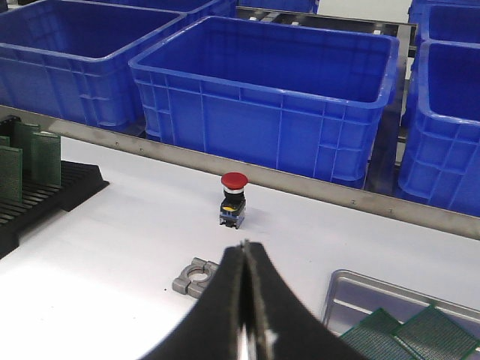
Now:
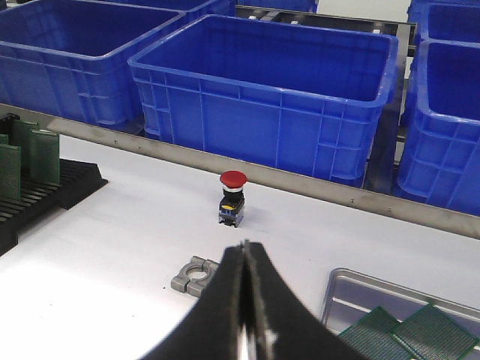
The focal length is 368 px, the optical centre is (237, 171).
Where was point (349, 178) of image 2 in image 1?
[350, 179]
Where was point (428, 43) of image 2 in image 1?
[429, 44]
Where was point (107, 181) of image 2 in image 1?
[108, 183]
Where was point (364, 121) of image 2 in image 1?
[364, 122]
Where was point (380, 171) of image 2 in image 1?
[381, 172]
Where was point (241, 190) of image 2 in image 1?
[242, 192]
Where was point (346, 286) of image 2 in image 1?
[347, 287]
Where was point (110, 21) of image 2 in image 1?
[111, 23]
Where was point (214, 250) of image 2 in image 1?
[214, 251]
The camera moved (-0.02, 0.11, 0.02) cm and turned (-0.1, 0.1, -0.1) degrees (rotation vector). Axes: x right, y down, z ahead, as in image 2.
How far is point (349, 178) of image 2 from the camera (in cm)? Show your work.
Same point in image 1: (350, 179)
Lens distortion: small
Corrected for the turn = (350, 179) rotated by (0.1, -0.1, 0.1) degrees = (349, 179)
Parallax in y = 179 − 178 = 1 px, too small to triangulate
Estimated depth ≈ 59.3 cm
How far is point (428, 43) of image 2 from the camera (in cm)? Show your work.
Same point in image 1: (429, 44)
Lens distortion: small
Corrected for the turn = (429, 44) rotated by (0.1, -0.1, 0.1) degrees = (429, 44)
Parallax in x = 429 − 428 = 1 px, too small to triangulate
Estimated depth ≈ 69.7 cm
